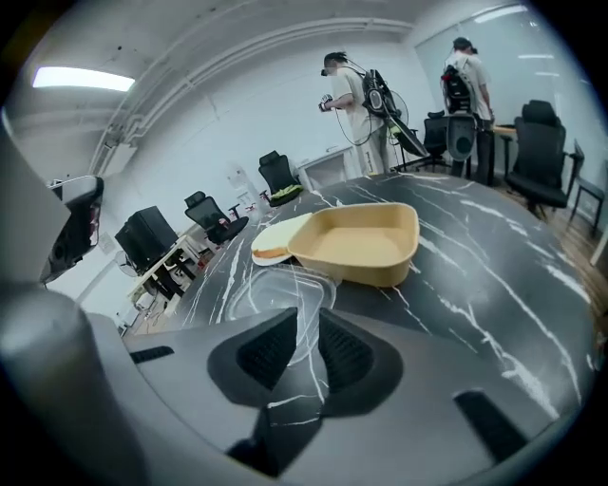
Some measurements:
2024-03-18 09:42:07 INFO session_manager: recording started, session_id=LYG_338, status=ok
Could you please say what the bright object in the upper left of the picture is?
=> It is a rectangular ceiling light.
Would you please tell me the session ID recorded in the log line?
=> The session ID is LYG_338.
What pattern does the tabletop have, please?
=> White marble-like veins
farther from camera: the round cream disc at 275,241 or the surface at 401,136?
=> the surface at 401,136
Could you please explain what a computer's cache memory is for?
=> Cache memory keeps frequently used data close to the processor so that it can be accessed more quickly.
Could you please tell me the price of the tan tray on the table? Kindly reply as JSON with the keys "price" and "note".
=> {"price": null, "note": "The price can't be determined from the photo."}
